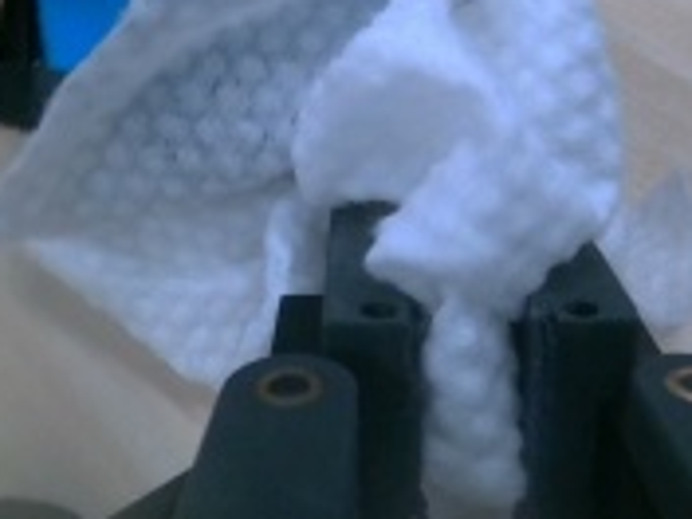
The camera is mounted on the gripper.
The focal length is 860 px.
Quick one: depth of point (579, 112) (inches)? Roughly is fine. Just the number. 3
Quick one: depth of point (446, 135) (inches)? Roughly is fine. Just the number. 3
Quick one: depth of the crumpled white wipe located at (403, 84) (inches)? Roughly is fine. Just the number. 3
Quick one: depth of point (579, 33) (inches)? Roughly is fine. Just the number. 3
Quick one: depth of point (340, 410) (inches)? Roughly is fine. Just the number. 2
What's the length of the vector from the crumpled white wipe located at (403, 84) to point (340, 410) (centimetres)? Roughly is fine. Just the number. 3
